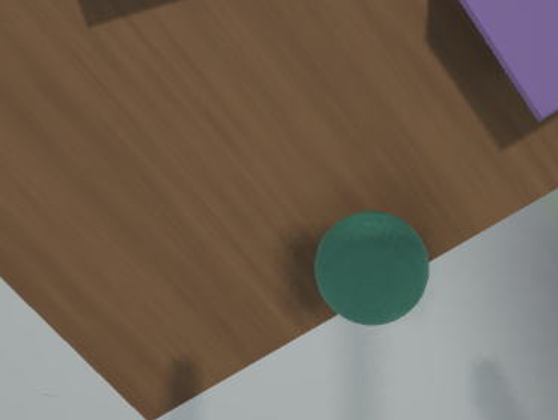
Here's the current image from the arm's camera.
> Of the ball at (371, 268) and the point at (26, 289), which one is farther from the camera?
The point at (26, 289) is further away.
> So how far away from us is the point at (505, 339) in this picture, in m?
It's 0.27 metres away.
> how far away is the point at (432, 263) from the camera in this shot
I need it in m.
The camera is 0.26 metres from the point at (432, 263).
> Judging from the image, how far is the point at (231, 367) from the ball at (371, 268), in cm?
About 10 centimetres, straight-line.
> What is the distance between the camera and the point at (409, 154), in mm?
The camera is 242 millimetres from the point at (409, 154).
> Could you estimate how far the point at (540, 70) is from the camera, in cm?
It's roughly 18 centimetres from the lens.
